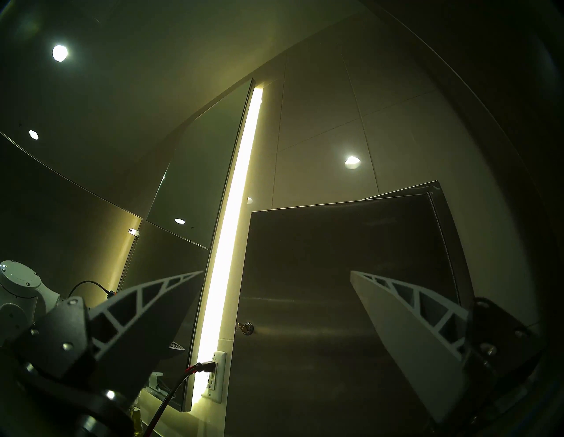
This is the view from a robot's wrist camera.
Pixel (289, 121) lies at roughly 82.1 centimeters from the camera.
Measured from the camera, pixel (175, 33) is 107.6 centimeters away.
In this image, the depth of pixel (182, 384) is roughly 44.8 centimeters.
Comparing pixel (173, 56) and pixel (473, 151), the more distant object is pixel (173, 56).
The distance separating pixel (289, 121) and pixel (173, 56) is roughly 104.3 centimeters.
